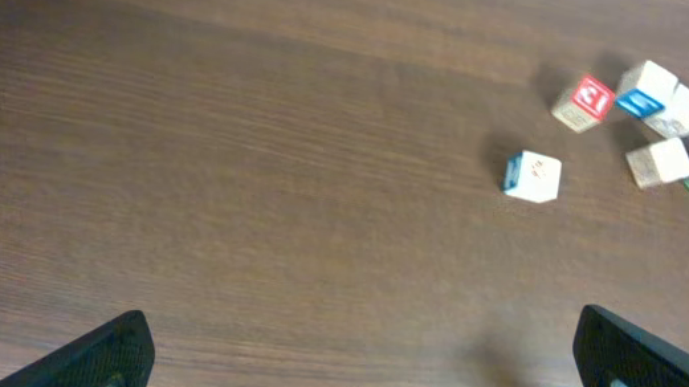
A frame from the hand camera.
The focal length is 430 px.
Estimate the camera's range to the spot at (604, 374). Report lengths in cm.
About 8.3 cm.
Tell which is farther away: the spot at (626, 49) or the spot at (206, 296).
The spot at (626, 49).
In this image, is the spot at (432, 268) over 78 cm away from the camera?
No.
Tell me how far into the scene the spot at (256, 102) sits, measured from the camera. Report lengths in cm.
About 35.1 cm.
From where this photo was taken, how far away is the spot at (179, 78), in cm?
About 35.0 cm.
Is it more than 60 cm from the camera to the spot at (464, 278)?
No.
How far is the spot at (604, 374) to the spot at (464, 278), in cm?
About 26.0 cm.
